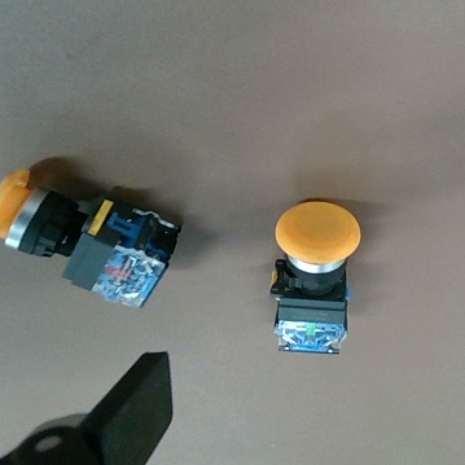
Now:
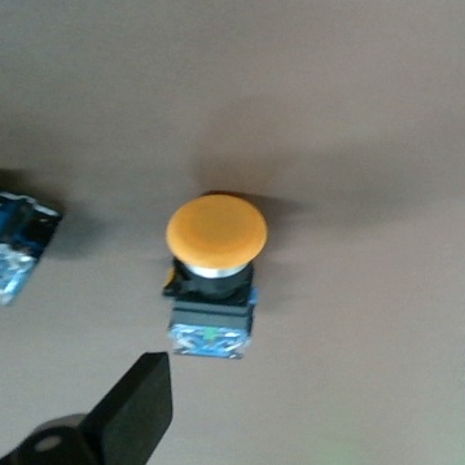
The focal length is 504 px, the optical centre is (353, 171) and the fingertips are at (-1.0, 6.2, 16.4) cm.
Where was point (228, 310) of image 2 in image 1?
[328, 305]
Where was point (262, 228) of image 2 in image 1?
[356, 228]
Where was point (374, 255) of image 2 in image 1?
[455, 251]
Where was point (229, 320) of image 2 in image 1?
[329, 315]
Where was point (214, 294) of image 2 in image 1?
[315, 290]
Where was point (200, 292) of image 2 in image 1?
[303, 288]
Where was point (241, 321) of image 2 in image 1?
[339, 316]
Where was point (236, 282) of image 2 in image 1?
[334, 279]
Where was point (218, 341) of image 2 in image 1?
[318, 336]
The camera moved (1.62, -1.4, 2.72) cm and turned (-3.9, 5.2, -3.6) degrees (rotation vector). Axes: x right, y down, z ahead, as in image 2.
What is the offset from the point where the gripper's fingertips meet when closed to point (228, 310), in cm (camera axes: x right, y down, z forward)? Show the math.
Match in image 1: (328, 305)
Lens distortion: small
Corrected for the turn = (328, 305) rotated by (3.9, -5.2, 3.6) degrees = (275, 267)
Parallax in x = 275 - 228 = 47 px
Pixels from centre = 275 - 353 = -78 px
Depth = (focal length * move right - pixels from centre * move ahead) / parallax = (504 * 1.62 - (-78) * 2.72) / 47 = (816.48 - (-212.16)) / 47 = 1028.64 / 47 = 21.9 cm
Right of the camera = (x - centre x) * depth / focal length = (228 - 353) * 21.9 / 504 = -5.4 cm
Down from the camera = (y - centre y) * depth / focal length = (310 - 171) * 21.9 / 504 = 6.0 cm
Offset = (right, down, depth) - fingertips = (-5.4, 6.0, 21.9) - (-1.0, 6.2, 16.4) = (-4.4, -0.2, 5.5) cm
Between the fingers? no
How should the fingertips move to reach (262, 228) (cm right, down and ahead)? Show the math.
Match in image 1: (356, 228)
Lens distortion: small
Corrected for the turn = (356, 228) rotated by (3.9, -5.2, 3.6) degrees = (308, 192)
Parallax in x = 308 - 262 = 46 px
Pixels from centre = 308 - 353 = -45 px
Depth = (focal length * move right - pixels from centre * move ahead) / parallax = (504 * 1.62 - (-45) * 2.72) / 46 = (816.48 - (-122.4)) / 46 = 938.88 / 46 = 20.4 cm
Right of the camera = (x - centre x) * depth / focal length = (262 - 353) * 20.4 / 504 = -3.7 cm
Down from the camera = (y - centre y) * depth / focal length = (228 - 171) * 20.4 / 504 = 2.3 cm
Offset = (right, down, depth) - fingertips = (-3.7, 2.3, 20.4) - (-1.0, 6.2, 16.4) = (-2.7, -3.9, 4.0) cm
Between the fingers? no
